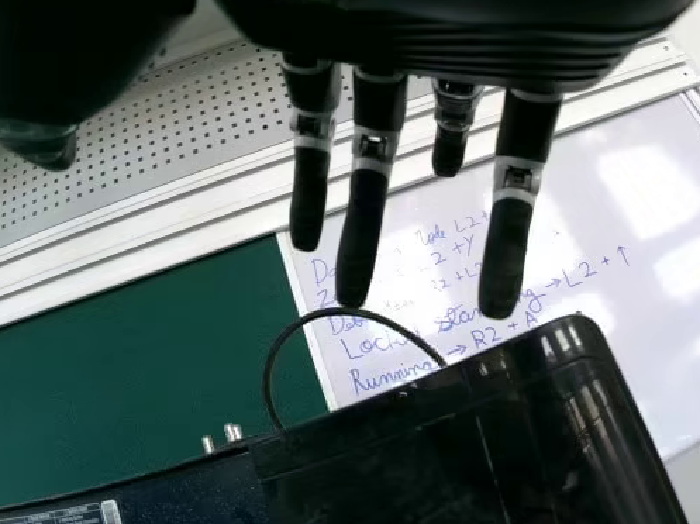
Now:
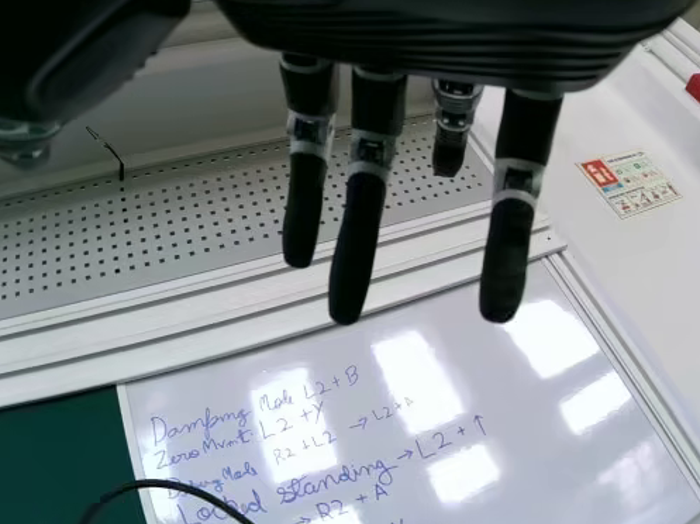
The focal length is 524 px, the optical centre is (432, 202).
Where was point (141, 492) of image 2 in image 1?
[307, 330]
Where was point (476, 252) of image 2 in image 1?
[613, 88]
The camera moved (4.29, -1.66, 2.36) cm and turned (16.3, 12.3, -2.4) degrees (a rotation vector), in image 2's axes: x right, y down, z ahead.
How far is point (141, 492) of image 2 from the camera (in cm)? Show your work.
In image 1: (307, 330)
Lens distortion: too large to triangulate
Depth by eye ≈ 51.1 cm
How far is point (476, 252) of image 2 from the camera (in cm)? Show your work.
In image 1: (613, 88)
Lens distortion: too large to triangulate
Depth by eye ≈ 87.3 cm
